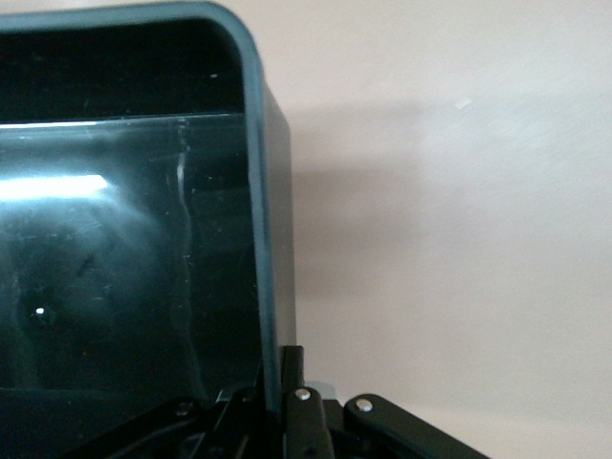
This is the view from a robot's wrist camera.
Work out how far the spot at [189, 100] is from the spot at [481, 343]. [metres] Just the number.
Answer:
0.298
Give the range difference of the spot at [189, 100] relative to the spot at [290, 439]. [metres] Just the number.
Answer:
0.075
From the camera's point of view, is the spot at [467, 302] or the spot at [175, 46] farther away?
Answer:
spot at [467, 302]
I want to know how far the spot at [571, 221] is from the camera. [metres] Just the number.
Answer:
0.284
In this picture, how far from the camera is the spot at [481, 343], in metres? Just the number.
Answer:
0.318
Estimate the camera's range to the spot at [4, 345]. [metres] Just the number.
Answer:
0.237
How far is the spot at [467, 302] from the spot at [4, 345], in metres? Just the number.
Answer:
0.341
